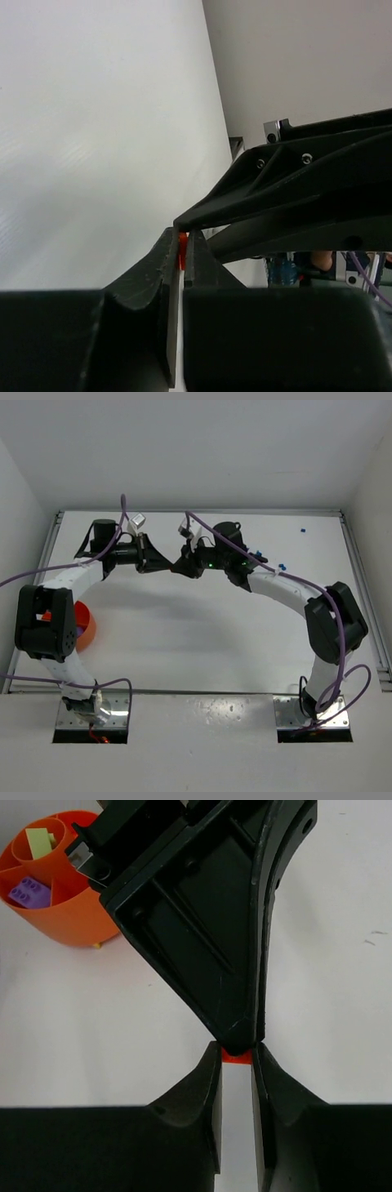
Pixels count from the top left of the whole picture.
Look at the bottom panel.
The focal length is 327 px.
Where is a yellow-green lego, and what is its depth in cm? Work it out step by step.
Location: (40, 841)
Endpoints: (37, 828), (45, 856)
Apparent size = sqrt((45 - 37)^2 + (856 - 828)^2) = 29 px
Physical size: about 2.9 cm
Distance = focal length * physical size / apparent size = 327 * 2.9 / 29 = 32.7 cm
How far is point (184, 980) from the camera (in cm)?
13.8
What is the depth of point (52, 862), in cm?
33.7
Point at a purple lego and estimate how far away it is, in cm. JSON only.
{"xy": [30, 891], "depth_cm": 35.3}
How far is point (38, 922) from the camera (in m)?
0.356
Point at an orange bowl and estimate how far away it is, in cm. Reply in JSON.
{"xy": [73, 924], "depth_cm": 36.4}
